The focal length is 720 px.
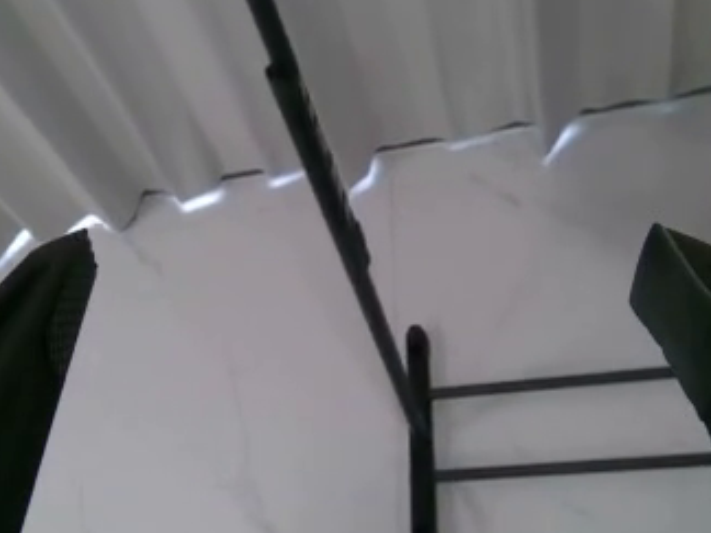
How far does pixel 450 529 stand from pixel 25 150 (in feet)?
3.645

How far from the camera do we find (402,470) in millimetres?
1137

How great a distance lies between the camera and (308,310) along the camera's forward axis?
136.4cm

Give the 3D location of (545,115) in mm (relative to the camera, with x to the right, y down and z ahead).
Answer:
(367, -294, 1412)

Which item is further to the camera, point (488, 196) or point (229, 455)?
point (488, 196)

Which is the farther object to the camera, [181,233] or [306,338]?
[181,233]

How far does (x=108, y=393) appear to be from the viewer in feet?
4.397

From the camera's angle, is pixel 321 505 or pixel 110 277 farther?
pixel 110 277

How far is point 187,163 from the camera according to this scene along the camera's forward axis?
1.547 m

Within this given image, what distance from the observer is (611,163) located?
1.415m

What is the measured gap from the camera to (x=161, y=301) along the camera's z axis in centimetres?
145.4

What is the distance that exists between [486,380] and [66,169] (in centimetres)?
93.5

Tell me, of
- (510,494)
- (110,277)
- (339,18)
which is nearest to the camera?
(510,494)

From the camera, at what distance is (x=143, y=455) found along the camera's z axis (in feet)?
4.089

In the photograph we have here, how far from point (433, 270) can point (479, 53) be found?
417 millimetres

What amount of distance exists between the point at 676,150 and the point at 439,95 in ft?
1.519

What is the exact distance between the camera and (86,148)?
1461mm

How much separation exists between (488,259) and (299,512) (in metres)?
0.569

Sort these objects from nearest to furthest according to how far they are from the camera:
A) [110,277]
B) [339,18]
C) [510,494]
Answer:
1. [510,494]
2. [339,18]
3. [110,277]

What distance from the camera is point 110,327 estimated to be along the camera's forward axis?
1437mm

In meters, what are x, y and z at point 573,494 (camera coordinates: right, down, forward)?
(0.319, 0.336, 1.063)

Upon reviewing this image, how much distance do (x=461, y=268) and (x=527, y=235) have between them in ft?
0.457

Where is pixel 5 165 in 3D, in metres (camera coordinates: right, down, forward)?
(-0.737, -0.212, 1.452)
